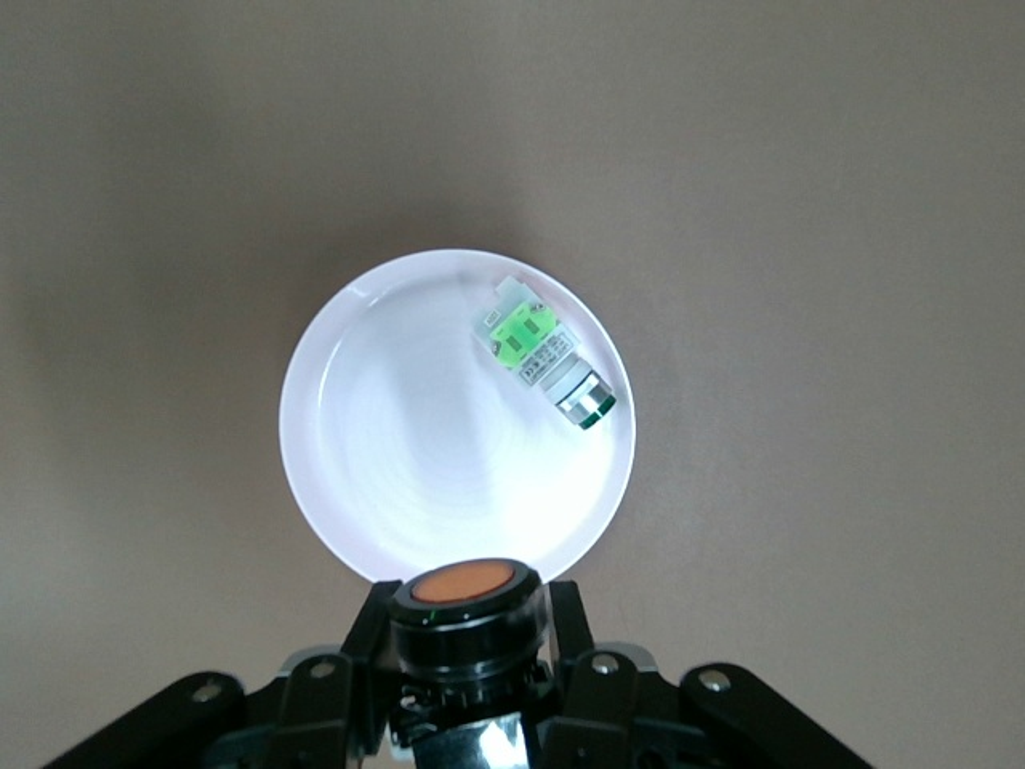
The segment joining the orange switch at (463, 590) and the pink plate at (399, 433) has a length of 210 mm.
